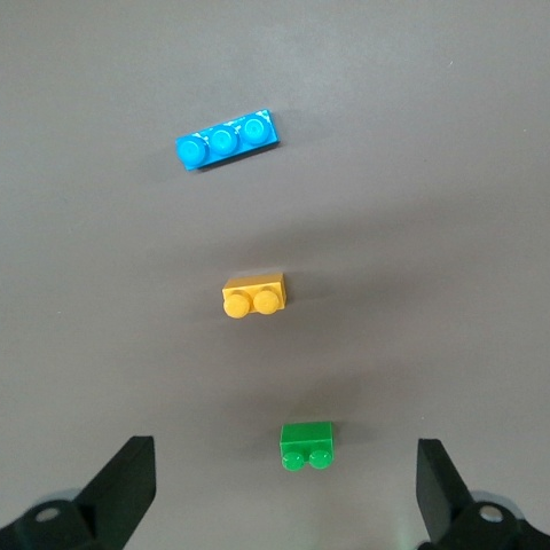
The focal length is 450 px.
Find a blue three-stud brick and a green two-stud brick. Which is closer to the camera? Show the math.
Blue three-stud brick: at (250, 132), depth ≈ 41.4 cm
Green two-stud brick: at (306, 441), depth ≈ 53.1 cm
Depths: 41.4 < 53.1
Answer: blue three-stud brick
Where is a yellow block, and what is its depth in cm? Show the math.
Pixel: (260, 292)
Edge pixels: (224, 299), (284, 292)
Size in pixels = sqrt((284 - 224)^2 + (299 - 292)^2) = 60 px
True size ≈ 6.3 cm
Depth = focal length * true size / size in pixels = 450 * 6.3 / 60 = 47.2 cm
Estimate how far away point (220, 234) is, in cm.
48.9
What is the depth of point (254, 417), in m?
0.560
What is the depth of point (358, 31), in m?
0.430
